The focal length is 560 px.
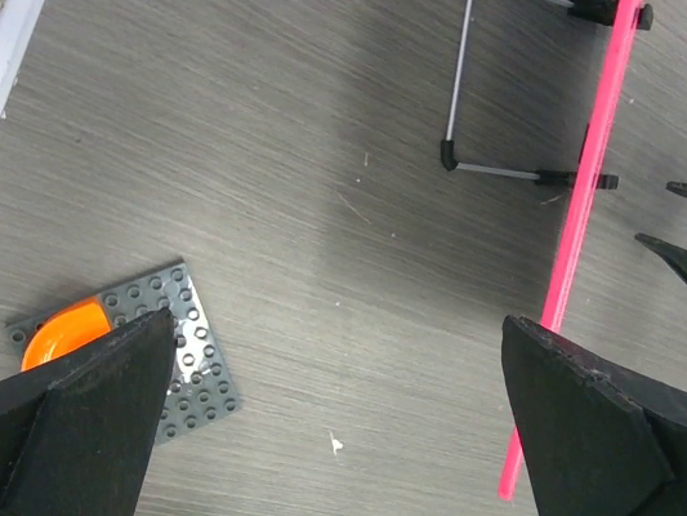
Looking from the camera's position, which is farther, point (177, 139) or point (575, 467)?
point (177, 139)

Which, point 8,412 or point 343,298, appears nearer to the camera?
point 8,412

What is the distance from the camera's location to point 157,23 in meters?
0.376

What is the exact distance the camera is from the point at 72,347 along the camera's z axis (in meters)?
0.374

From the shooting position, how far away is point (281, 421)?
465 millimetres

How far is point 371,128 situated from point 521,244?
0.590ft

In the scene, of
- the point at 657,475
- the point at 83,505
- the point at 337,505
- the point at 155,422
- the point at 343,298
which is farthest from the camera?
the point at 337,505

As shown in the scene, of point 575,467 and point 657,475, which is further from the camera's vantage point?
point 575,467

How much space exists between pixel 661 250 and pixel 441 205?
19.9 centimetres

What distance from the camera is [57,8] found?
35.5cm

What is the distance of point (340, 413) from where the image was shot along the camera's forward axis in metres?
0.482

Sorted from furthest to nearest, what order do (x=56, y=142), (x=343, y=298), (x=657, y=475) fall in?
1. (x=343, y=298)
2. (x=56, y=142)
3. (x=657, y=475)

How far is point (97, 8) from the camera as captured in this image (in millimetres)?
363

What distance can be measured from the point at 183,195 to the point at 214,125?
0.055 m

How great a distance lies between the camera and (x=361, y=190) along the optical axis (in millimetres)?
447

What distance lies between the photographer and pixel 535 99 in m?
0.483

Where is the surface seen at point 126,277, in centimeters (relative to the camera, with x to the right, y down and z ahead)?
(-15.7, 1.4, 40.2)

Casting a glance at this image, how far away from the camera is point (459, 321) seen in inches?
19.80

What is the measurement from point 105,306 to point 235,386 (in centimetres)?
12.0

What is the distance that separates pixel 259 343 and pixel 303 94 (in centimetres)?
19.6

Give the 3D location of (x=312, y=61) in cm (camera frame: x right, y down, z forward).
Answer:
(-2.3, -14.7, 41.5)

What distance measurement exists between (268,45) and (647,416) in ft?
1.254

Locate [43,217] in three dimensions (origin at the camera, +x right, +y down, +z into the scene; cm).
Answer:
(-20.4, -2.8, 37.7)
